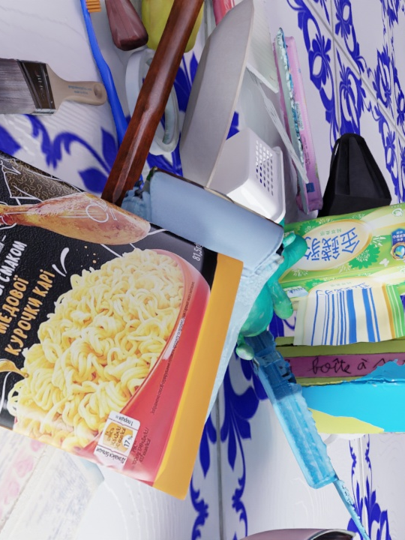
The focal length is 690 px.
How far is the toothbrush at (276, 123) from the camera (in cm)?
83.8
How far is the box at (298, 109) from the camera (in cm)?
88.8
